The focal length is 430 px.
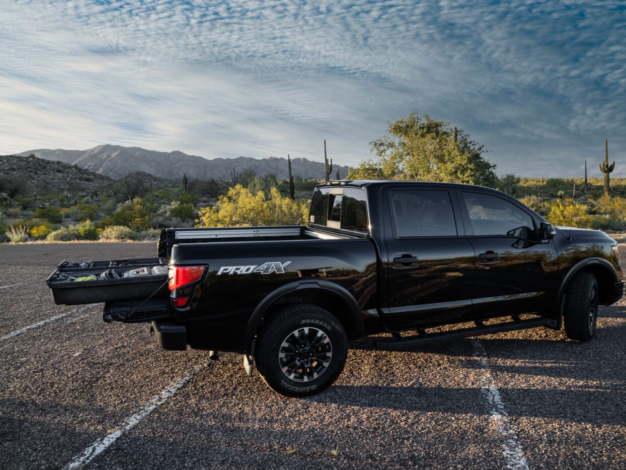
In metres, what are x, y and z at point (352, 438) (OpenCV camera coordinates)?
(0.30, 1.52, 3.24)

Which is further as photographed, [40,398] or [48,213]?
[48,213]

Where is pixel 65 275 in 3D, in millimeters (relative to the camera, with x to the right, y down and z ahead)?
(-2383, 393, 4281)

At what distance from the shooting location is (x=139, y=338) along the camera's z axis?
18.9 feet

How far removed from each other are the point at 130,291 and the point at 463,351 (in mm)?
3664

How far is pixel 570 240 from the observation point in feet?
16.7

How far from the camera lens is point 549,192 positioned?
55536 millimetres

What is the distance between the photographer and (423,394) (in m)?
3.94

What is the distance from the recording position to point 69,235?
22.2 meters

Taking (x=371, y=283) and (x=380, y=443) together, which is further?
(x=371, y=283)

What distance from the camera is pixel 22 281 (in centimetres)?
1007

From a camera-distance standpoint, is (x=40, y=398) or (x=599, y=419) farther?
(x=40, y=398)

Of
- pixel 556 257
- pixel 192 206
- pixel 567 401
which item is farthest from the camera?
pixel 192 206

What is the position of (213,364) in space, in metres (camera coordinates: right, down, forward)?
(-1.08, 1.42, 4.78)

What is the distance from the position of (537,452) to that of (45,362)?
4.98m

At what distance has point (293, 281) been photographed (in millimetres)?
3872

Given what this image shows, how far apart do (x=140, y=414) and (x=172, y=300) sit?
992 millimetres

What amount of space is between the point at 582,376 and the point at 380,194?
2.69 m

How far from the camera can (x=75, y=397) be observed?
4.06m

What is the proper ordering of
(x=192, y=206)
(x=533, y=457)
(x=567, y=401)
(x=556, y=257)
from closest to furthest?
(x=533, y=457) < (x=567, y=401) < (x=556, y=257) < (x=192, y=206)

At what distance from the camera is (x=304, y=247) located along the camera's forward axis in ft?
12.9

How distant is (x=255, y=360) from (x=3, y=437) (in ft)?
6.45

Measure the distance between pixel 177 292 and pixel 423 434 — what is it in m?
2.24
